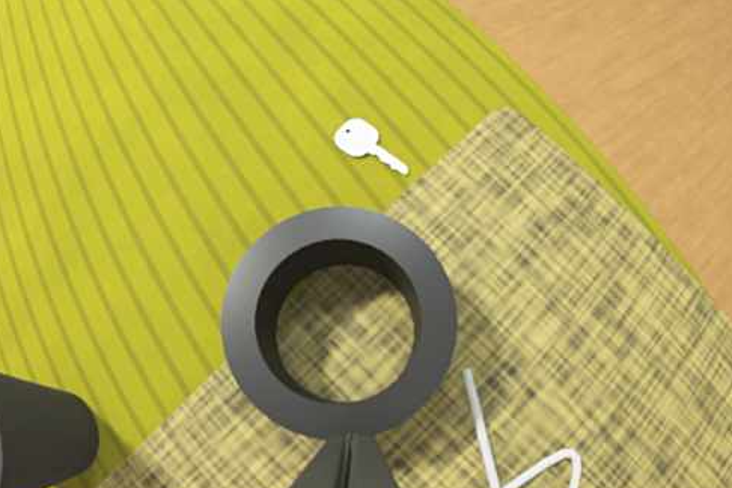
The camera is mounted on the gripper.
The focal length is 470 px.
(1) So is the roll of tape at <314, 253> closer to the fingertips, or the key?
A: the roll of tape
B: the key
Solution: A
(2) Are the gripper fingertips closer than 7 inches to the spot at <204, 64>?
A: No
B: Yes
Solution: A
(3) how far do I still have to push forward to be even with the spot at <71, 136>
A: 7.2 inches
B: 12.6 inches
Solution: A
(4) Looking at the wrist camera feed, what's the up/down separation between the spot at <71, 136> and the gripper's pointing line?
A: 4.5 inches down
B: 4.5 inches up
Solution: B
